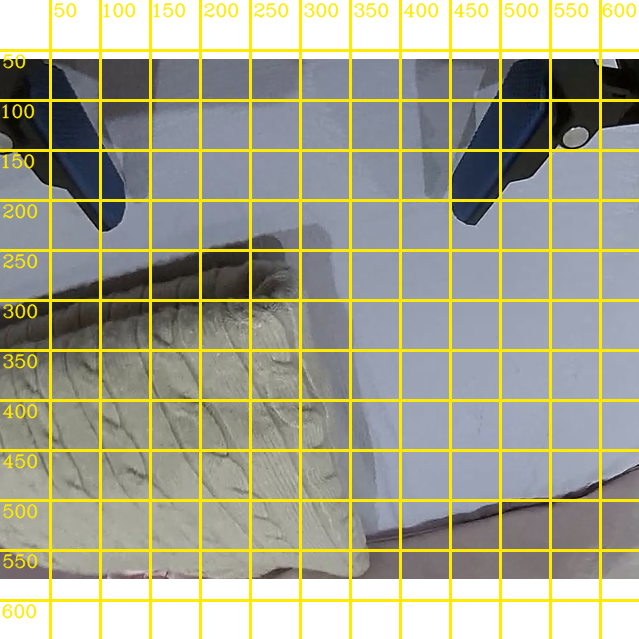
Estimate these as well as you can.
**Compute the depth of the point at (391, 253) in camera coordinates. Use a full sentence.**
The camera sees the point at (391, 253) at a depth of 136 millimetres.

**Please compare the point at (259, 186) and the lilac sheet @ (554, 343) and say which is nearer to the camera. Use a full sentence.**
Comparing the point at (259, 186) with the lilac sheet @ (554, 343), the nearer to the camera is the point at (259, 186).

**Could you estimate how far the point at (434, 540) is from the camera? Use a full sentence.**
The estimated depth of the point at (434, 540) from the camera is 261 millimetres.

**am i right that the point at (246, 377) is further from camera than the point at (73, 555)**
nope

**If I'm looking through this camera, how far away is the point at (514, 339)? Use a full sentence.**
The z-distance from the camera to the point at (514, 339) is 164 millimetres.

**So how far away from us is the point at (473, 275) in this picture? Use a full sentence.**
Looking through the camera, the point at (473, 275) is about 143 millimetres away.

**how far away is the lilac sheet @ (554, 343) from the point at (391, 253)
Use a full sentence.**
The 3D distance between the point at (391, 253) and the lilac sheet @ (554, 343) comes to 100 millimetres.

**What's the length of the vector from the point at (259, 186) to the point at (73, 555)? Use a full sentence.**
The segment joining the point at (259, 186) and the point at (73, 555) has a length of 234 millimetres.

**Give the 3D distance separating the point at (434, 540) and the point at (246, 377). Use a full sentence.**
Taking depth into account, the point at (434, 540) and the point at (246, 377) are 237 millimetres apart.

